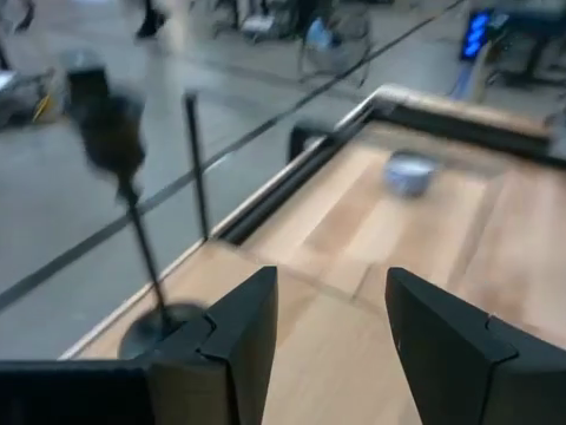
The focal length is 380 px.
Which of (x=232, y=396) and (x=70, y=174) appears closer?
(x=232, y=396)

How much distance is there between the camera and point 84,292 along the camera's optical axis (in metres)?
1.35

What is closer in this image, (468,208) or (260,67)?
(468,208)

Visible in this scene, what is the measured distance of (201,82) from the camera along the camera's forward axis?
279.9 centimetres

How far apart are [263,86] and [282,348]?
2.71 meters

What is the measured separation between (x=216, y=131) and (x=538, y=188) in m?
1.92

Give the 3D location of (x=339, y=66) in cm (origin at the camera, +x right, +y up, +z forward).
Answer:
(46.0, 118.8, 310.3)

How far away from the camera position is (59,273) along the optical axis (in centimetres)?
141.0

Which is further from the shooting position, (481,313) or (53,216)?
(53,216)

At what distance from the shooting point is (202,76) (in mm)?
2887

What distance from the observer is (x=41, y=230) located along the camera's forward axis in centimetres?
158.2

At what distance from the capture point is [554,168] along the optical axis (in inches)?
20.27

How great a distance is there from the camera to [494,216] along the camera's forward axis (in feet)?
1.41

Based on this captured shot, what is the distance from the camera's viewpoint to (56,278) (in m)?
1.39

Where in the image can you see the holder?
(149,257)

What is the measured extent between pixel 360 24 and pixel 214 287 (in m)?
3.22

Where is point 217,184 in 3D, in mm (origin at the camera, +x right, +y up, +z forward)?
(-303, 129, 1803)

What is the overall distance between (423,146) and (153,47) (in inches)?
132.64
